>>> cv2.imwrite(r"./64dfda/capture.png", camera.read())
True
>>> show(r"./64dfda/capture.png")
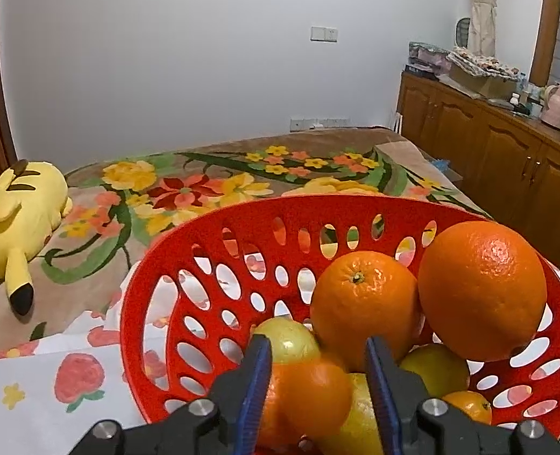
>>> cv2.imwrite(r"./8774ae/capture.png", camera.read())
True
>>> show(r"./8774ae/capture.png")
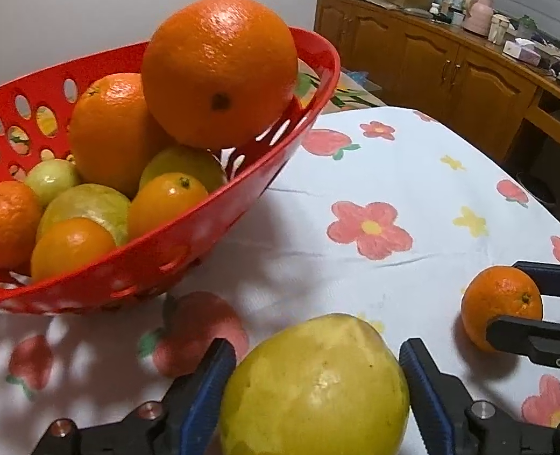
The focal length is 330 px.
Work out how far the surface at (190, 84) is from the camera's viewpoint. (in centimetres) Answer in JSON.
{"answer_cm": 11}
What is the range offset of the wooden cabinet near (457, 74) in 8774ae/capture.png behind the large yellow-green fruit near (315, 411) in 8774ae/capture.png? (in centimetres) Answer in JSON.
{"answer_cm": 108}
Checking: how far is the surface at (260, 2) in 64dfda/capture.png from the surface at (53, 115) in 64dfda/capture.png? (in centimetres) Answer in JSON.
{"answer_cm": 133}
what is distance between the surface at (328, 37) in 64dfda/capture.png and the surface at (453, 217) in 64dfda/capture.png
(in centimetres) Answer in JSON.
{"answer_cm": 190}
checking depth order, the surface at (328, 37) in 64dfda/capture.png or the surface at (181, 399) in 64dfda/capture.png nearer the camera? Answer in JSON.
{"answer": "surface at (181, 399) in 64dfda/capture.png"}
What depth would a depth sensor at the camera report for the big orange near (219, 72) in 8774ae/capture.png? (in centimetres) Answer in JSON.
{"answer_cm": 11}
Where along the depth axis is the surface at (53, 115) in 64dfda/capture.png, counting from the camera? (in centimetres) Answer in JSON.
{"answer_cm": 153}
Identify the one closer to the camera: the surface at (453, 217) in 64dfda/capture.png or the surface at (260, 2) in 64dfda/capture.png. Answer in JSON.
{"answer": "surface at (453, 217) in 64dfda/capture.png"}
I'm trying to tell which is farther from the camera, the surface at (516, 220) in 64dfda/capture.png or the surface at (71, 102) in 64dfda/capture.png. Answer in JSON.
{"answer": "surface at (71, 102) in 64dfda/capture.png"}
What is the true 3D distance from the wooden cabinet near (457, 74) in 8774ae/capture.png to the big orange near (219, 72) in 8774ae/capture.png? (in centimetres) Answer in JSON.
{"answer_cm": 143}
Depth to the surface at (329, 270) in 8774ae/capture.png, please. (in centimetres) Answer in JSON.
{"answer_cm": 18}
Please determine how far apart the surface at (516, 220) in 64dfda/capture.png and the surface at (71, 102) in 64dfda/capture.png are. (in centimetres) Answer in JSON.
{"answer_cm": 243}
